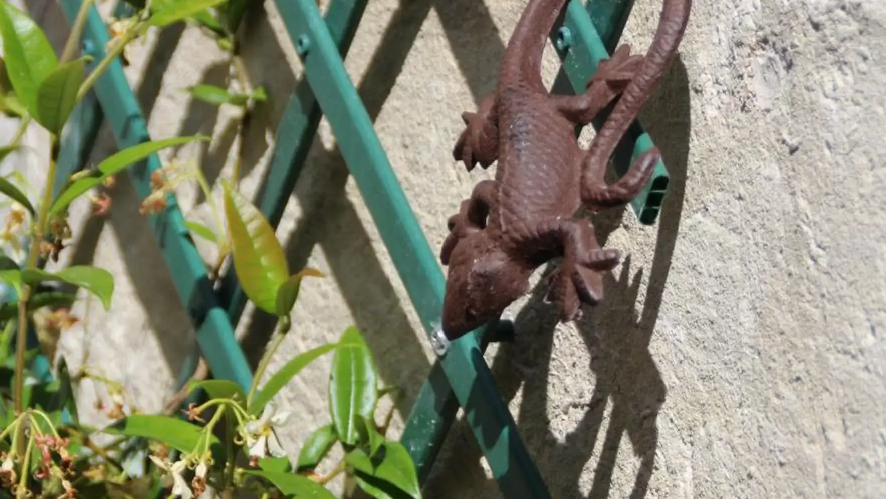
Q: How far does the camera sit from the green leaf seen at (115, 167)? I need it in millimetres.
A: 992 millimetres
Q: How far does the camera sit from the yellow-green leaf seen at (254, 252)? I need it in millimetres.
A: 960 millimetres
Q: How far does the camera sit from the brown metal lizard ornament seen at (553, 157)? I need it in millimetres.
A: 860 millimetres
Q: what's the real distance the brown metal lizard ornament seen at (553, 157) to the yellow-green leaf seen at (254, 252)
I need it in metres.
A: 0.16 metres
